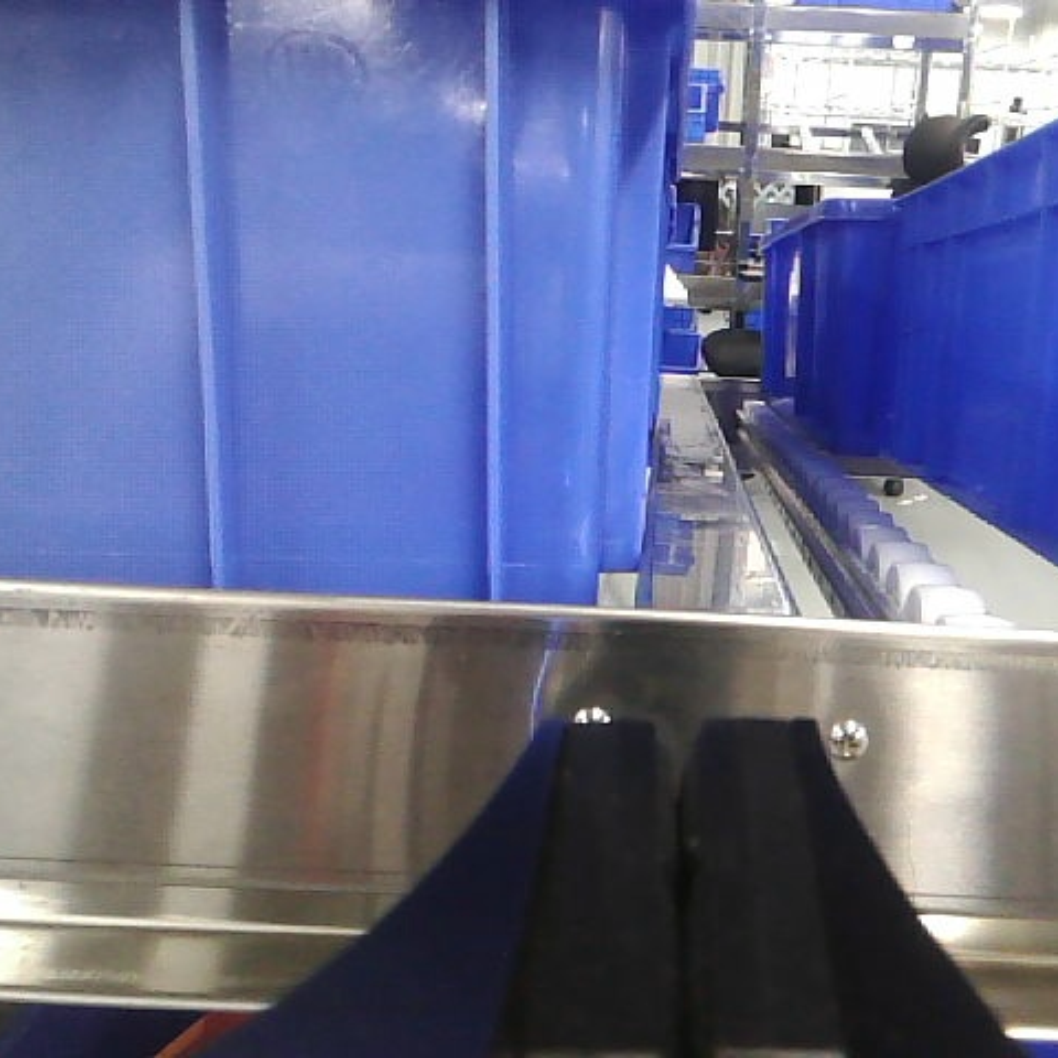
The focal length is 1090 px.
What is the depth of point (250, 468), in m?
0.260
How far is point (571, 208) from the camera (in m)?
0.248
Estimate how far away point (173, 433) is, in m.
0.256
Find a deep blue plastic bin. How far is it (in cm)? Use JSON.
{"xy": [827, 347], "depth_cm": 74.5}
